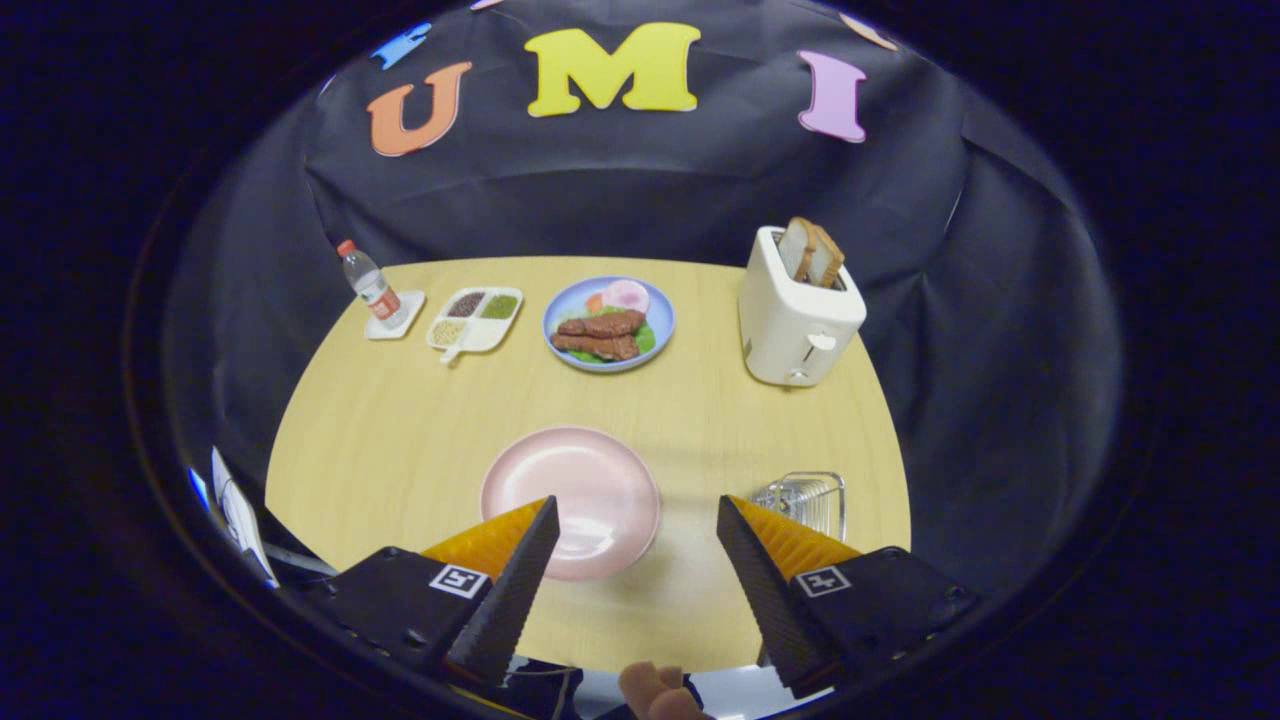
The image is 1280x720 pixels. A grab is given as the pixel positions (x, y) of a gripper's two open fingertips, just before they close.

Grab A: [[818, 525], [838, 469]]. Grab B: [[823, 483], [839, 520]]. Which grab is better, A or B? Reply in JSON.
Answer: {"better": "A", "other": "too_narrow"}

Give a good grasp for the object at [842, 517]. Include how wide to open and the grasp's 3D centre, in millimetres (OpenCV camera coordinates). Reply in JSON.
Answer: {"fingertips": [[811, 502], [851, 501]], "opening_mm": 54, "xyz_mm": [192, 162, 270]}

